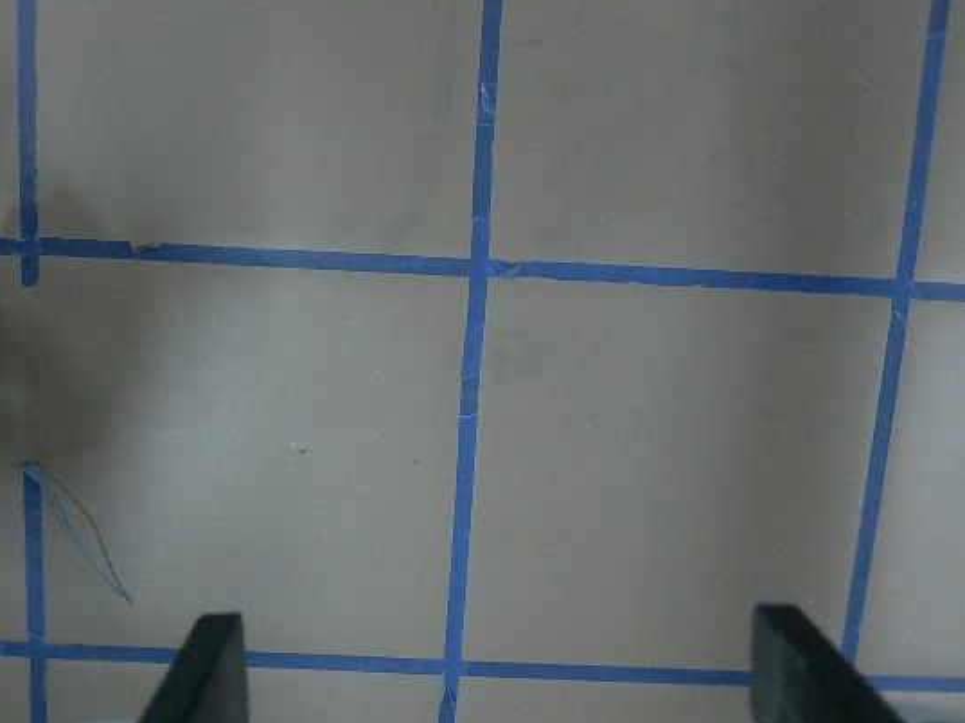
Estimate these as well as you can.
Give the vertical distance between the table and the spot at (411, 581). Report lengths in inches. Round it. 0 inches
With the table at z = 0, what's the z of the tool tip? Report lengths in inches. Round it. 12 inches
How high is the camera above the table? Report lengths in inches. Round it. 18 inches
